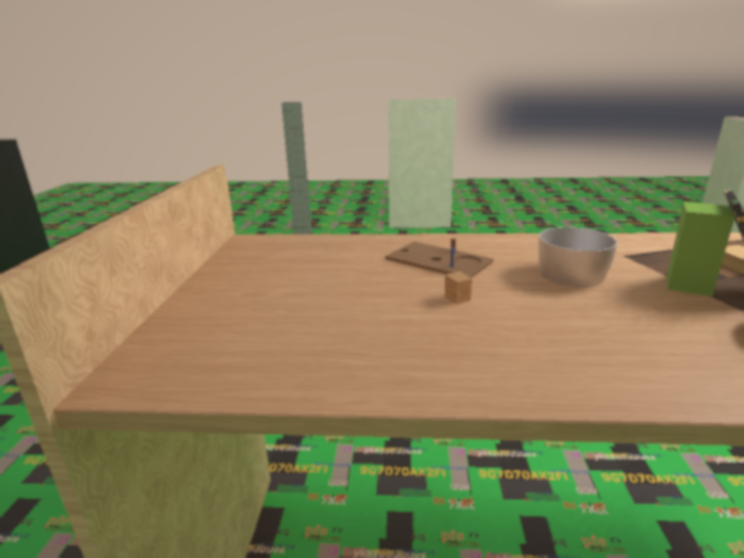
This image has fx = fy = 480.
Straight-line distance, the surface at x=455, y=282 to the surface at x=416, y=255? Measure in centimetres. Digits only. 20.5
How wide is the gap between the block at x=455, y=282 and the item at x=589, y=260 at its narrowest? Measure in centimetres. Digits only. 15.8
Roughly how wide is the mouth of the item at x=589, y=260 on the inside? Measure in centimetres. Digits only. 12.2
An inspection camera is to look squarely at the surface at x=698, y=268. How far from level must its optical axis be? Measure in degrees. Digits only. 0
